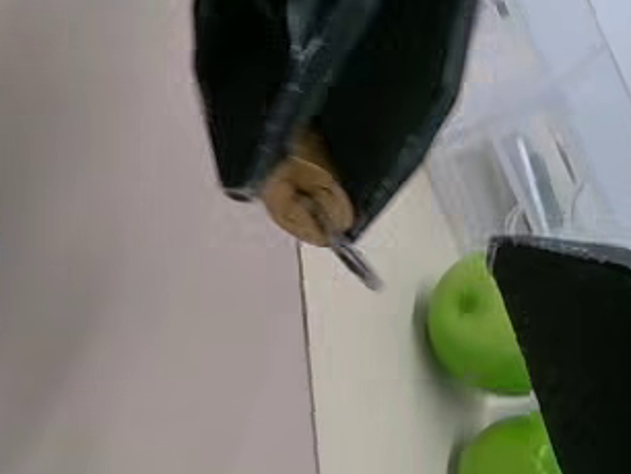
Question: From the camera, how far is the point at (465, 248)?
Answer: approximately 51.9 centimeters

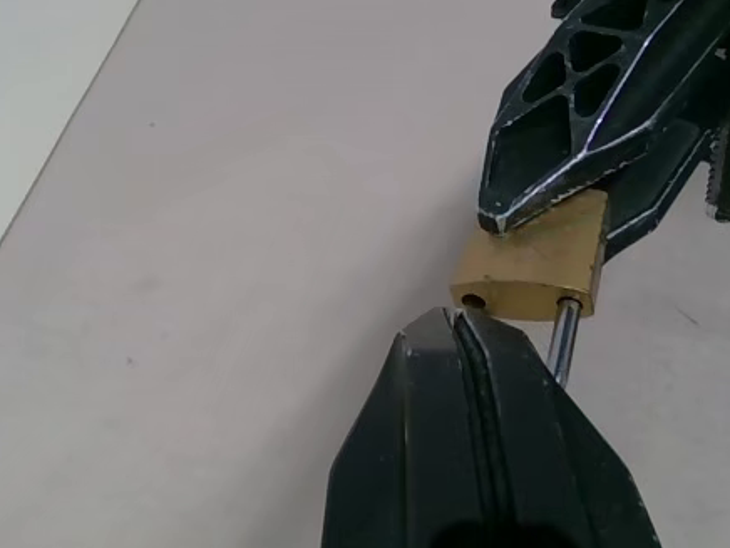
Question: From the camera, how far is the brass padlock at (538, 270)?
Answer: approximately 10.6 centimeters

